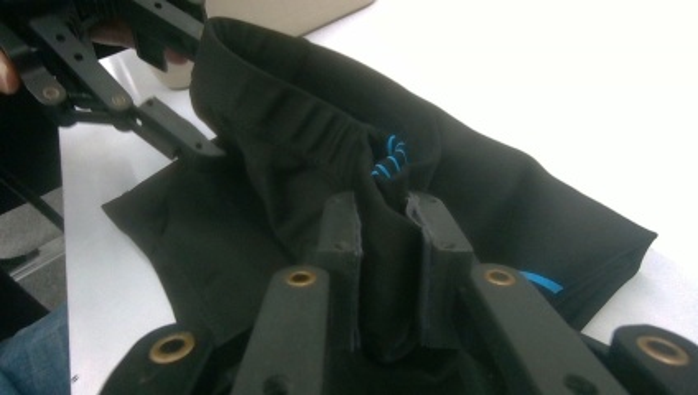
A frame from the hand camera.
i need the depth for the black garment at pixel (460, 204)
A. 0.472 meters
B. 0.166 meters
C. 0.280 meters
B
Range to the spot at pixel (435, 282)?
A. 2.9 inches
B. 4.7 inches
A
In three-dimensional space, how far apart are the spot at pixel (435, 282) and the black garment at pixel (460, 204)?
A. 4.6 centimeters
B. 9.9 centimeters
B
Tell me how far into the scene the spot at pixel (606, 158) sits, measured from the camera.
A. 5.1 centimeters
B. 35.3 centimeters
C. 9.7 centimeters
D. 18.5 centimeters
D
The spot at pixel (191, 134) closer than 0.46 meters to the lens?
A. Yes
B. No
A
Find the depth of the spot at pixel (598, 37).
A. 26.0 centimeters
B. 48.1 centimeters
A
